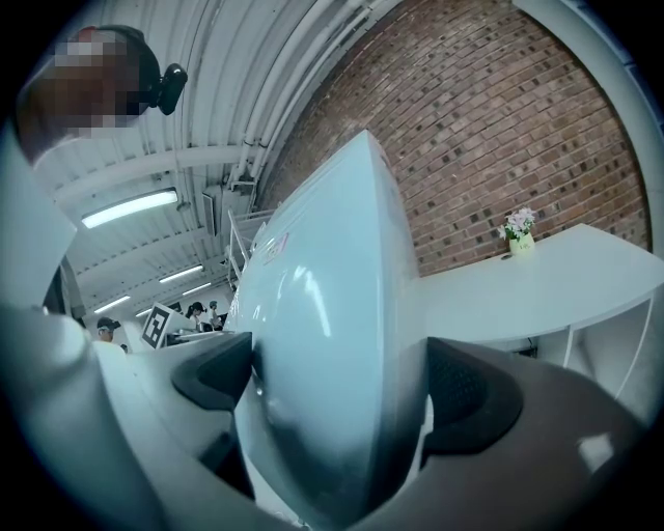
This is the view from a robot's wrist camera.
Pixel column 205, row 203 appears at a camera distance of 180 cm.
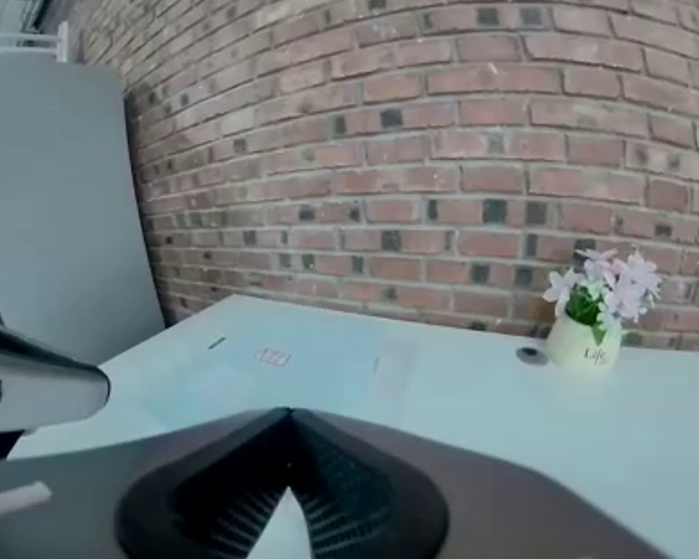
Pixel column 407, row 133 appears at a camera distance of 47 cm.
